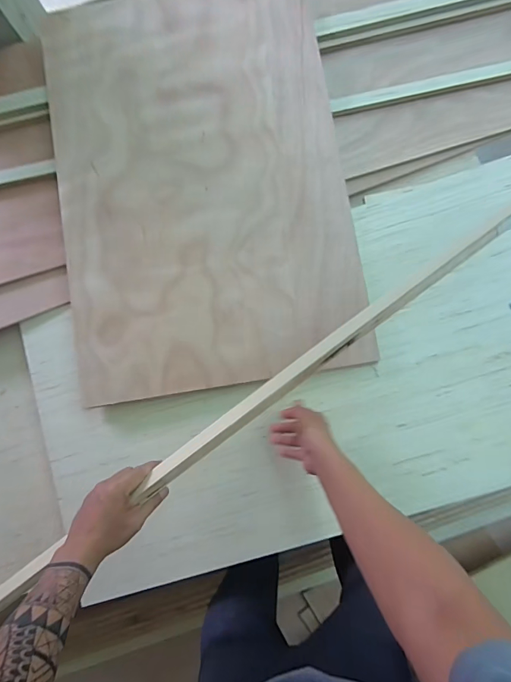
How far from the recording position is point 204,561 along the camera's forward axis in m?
0.725

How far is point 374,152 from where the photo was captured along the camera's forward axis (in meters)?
0.803

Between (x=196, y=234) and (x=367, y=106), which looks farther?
(x=367, y=106)

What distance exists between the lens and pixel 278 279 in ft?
2.420

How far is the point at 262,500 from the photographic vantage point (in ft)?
2.407

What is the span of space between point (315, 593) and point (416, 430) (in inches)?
30.75

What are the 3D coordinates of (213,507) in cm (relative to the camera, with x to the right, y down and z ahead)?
(-8.4, 33.0, 73.9)

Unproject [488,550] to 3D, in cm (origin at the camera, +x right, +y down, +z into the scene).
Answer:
(72.8, 65.5, 116.7)

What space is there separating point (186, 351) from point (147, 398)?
12.7cm

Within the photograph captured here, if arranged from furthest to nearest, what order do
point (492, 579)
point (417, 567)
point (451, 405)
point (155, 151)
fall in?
1. point (492, 579)
2. point (155, 151)
3. point (451, 405)
4. point (417, 567)

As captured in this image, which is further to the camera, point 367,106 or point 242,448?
point 367,106

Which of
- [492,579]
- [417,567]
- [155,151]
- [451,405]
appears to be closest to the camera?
[417,567]

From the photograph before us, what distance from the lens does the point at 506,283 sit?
712 mm

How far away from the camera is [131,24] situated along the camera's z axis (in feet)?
2.651

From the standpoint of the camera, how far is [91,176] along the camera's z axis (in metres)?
0.780

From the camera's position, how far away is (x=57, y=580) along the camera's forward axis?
1.457ft

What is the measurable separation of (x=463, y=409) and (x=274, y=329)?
0.387 metres

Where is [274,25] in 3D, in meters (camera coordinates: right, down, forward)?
(0.040, -0.665, 0.786)

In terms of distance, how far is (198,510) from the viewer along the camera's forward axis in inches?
29.00

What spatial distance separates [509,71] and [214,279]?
78.8 centimetres

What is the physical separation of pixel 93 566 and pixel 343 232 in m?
0.690

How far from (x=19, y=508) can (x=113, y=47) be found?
99.6 centimetres

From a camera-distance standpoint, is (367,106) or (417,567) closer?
(417,567)
